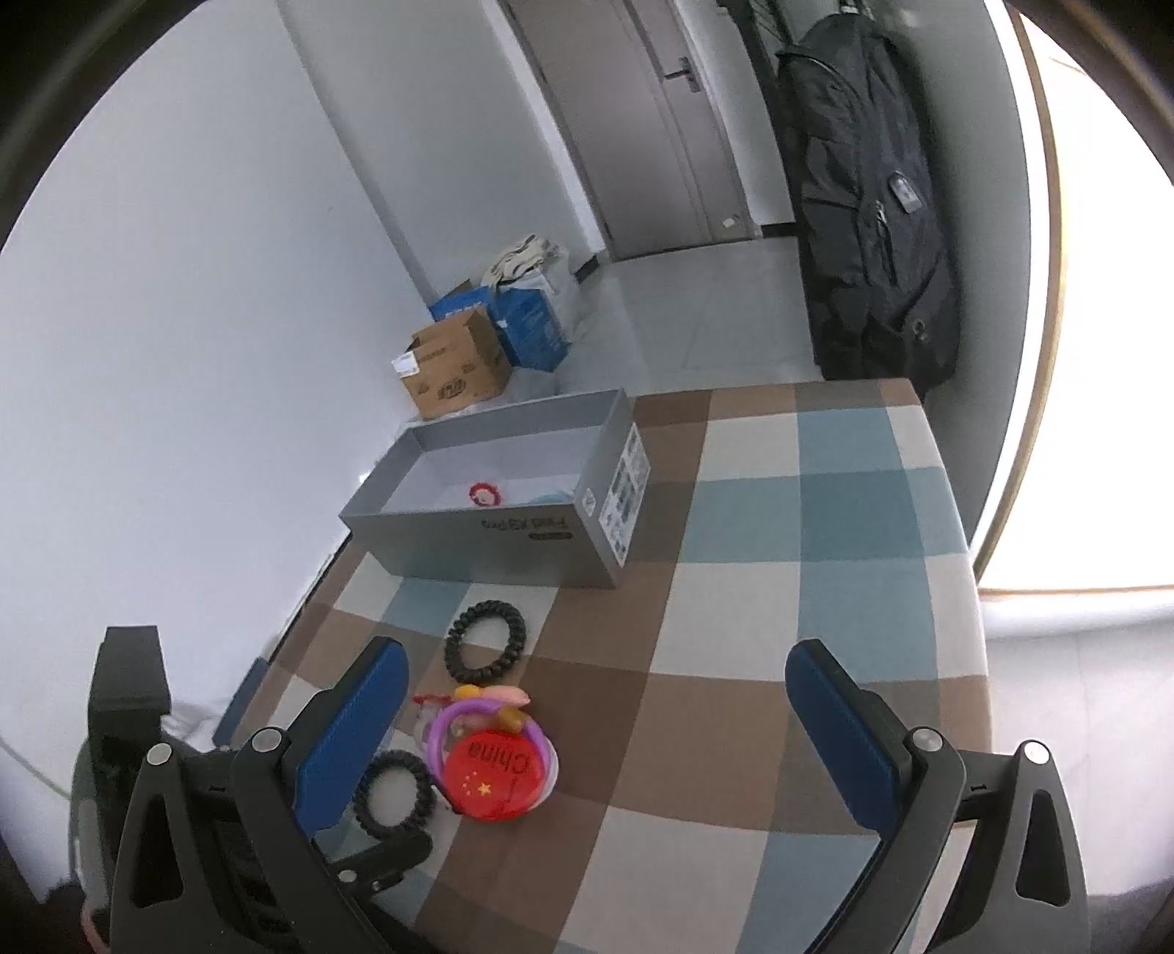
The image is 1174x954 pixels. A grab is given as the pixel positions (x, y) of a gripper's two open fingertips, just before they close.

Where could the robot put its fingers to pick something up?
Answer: [[454, 836], [544, 677]]

